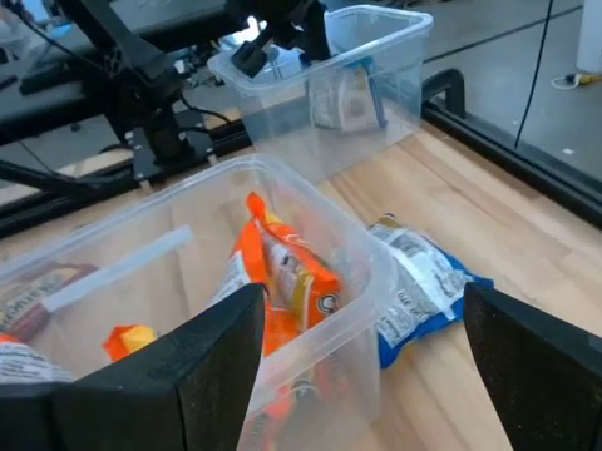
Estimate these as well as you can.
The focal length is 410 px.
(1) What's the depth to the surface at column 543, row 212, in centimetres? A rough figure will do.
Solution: 41 centimetres
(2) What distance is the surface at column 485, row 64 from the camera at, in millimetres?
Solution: 2730 millimetres
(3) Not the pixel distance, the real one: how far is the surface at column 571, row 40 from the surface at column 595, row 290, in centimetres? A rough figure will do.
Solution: 318 centimetres
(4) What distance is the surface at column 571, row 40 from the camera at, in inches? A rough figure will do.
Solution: 106 inches
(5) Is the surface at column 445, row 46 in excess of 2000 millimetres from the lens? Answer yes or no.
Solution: Yes
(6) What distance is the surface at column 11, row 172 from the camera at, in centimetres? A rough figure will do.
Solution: 58 centimetres
